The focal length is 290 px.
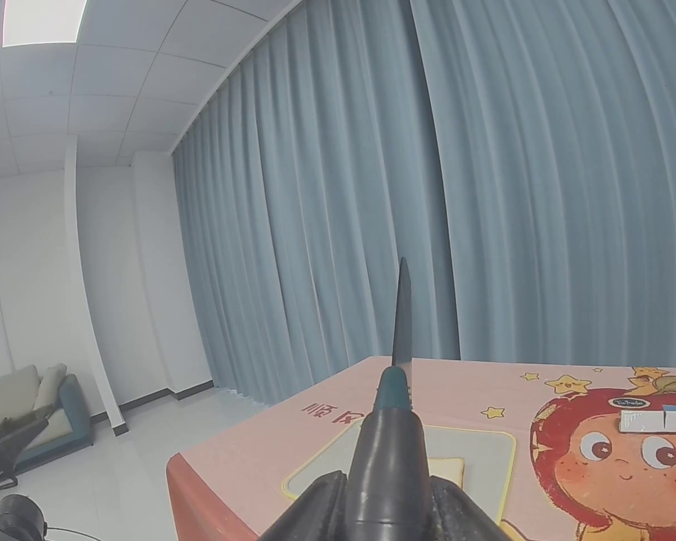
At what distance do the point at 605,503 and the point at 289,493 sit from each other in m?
0.344

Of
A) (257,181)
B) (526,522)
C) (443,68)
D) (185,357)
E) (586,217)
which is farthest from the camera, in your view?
(185,357)

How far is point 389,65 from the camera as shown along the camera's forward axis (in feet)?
4.116

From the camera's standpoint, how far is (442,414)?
400 mm

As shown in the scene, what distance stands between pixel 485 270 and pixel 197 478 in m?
1.088

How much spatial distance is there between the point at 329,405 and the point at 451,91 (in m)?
1.224

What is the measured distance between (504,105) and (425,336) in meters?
1.010

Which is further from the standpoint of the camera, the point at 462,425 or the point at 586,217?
the point at 586,217

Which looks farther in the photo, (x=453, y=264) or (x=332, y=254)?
(x=332, y=254)

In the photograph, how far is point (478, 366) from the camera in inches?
22.00

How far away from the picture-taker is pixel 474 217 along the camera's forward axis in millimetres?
1050

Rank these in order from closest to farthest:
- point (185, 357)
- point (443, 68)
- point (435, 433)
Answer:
1. point (435, 433)
2. point (443, 68)
3. point (185, 357)

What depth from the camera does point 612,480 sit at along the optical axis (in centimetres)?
15.9

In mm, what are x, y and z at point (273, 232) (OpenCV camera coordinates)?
(-432, -255, 1976)

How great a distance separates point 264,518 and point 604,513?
349 millimetres

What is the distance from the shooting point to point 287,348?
6.590 ft

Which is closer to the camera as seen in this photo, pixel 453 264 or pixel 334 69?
pixel 453 264

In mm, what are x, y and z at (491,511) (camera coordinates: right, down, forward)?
(137, 220, 185)

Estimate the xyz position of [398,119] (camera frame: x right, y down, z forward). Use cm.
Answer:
(24.5, -68.0, 124.0)

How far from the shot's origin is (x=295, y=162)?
1731 millimetres

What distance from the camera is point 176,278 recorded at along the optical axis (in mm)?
3251

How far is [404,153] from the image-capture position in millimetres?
1231

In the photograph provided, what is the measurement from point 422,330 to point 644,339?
889mm
